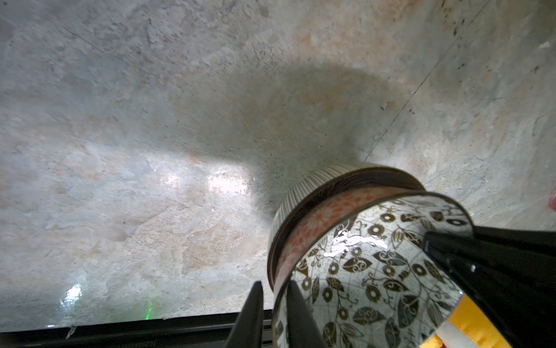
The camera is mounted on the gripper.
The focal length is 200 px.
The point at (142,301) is 0 millimeters above the work surface.
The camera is 139 millimeters above the work surface.
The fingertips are 77 millimeters off the work surface.
